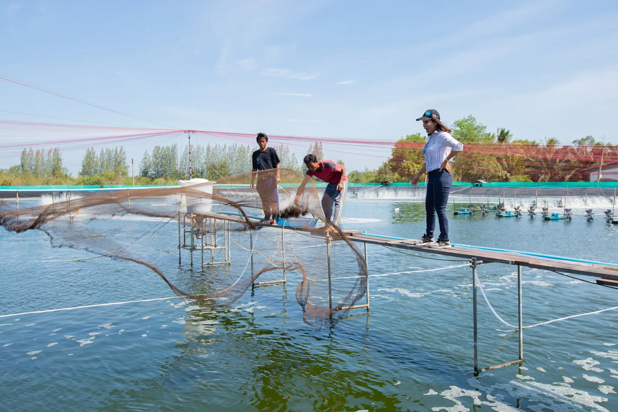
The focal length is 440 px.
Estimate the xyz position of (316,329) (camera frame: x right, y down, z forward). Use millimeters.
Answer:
(163, 2563, 9196)

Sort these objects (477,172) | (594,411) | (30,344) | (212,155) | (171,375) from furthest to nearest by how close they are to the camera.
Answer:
(477,172), (212,155), (30,344), (171,375), (594,411)

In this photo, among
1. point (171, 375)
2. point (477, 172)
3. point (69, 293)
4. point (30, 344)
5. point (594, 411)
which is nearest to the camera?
point (594, 411)

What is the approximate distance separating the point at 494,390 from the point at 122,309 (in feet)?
29.3

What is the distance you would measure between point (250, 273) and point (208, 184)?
8158 mm

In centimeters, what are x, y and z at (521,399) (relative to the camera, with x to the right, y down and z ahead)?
(311, 284, 642)

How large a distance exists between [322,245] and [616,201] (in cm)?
5802

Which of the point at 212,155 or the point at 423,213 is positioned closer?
the point at 212,155

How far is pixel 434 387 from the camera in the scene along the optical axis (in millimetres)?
6865

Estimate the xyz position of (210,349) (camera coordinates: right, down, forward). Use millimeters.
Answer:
(-1912, 2780, 8626)

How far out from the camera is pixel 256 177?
26.2 feet

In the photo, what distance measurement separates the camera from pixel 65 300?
1241 cm

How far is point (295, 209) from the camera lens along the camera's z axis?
25.1 ft

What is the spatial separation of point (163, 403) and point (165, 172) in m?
49.3

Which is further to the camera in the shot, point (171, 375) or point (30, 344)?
point (30, 344)

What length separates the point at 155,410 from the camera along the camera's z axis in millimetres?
6332

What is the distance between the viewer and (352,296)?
7.72m

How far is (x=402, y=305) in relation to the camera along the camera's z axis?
1160cm

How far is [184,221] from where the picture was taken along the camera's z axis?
15199 millimetres

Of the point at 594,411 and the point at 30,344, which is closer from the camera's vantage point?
the point at 594,411

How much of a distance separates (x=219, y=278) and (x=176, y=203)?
25.6 ft

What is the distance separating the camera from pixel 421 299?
39.9ft

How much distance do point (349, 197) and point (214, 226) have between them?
2555 inches
